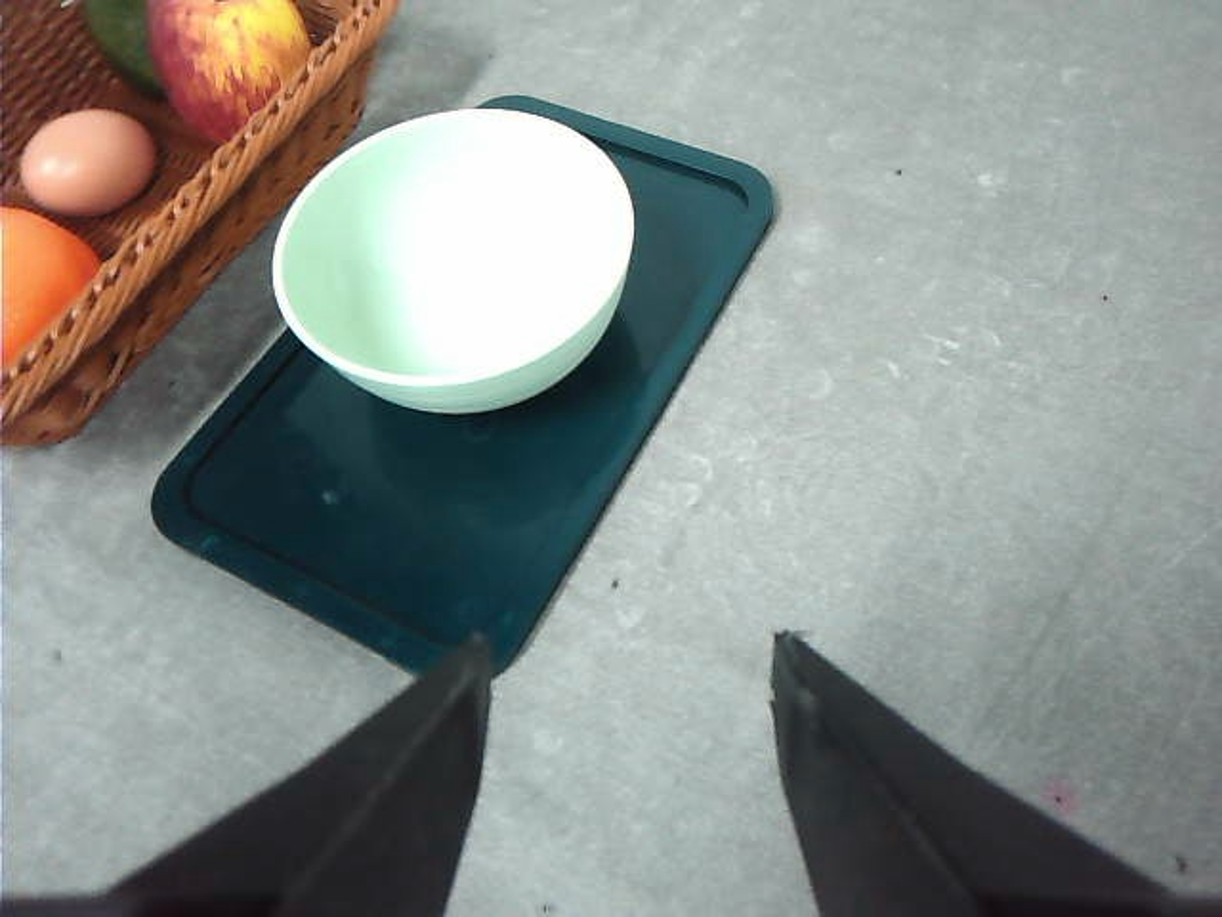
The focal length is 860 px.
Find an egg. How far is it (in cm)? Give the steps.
Position in the image: (90, 157)
Edges: (88, 109), (88, 214)
Size in the image = 214 − 109 = 105 px
Physical size ≈ 4.6 cm
Depth = focal length × physical size / size in the image = 860 × 4.6 / 105 = 37.7 cm
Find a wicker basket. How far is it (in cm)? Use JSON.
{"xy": [214, 195], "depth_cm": 34.2}
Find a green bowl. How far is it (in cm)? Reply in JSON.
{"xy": [451, 256], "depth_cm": 37.1}
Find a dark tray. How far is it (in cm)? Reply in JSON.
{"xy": [417, 530], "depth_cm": 32.8}
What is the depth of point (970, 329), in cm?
35.9
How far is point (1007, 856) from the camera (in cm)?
7.2
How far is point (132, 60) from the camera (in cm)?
41.1
